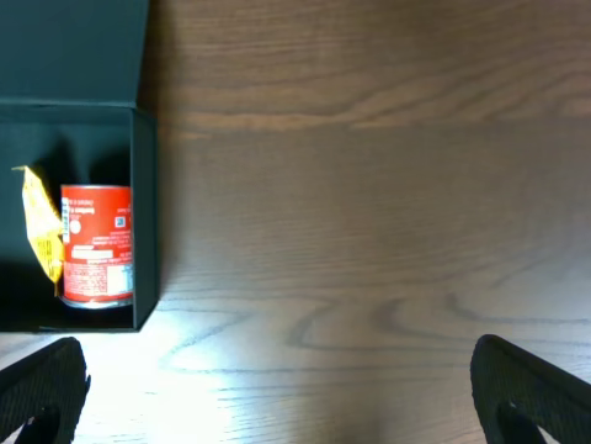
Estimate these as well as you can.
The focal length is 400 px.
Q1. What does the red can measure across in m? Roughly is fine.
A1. 0.05

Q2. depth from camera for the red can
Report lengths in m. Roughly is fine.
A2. 0.32

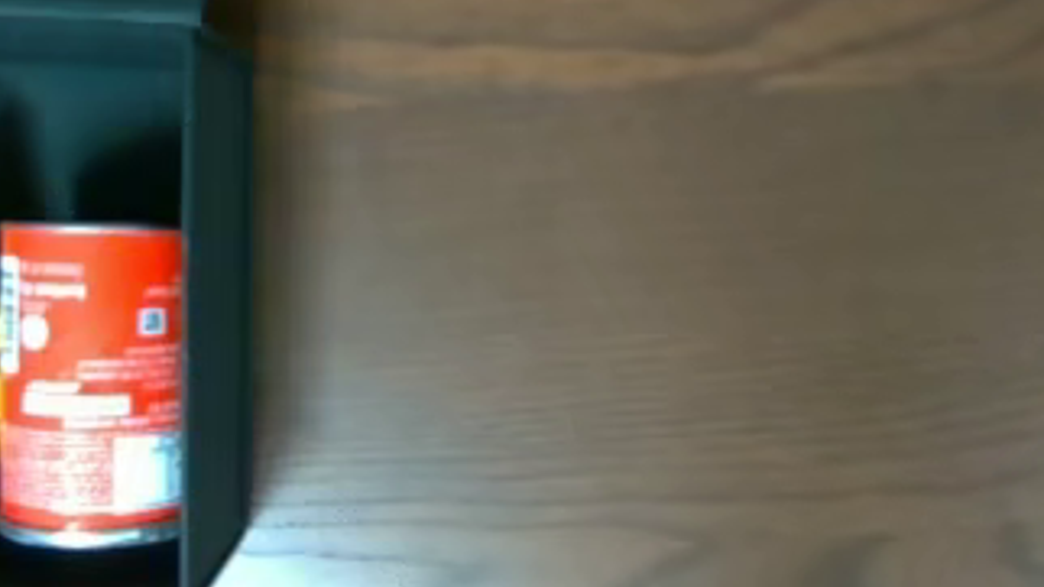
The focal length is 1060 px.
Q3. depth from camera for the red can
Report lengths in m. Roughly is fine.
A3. 0.32

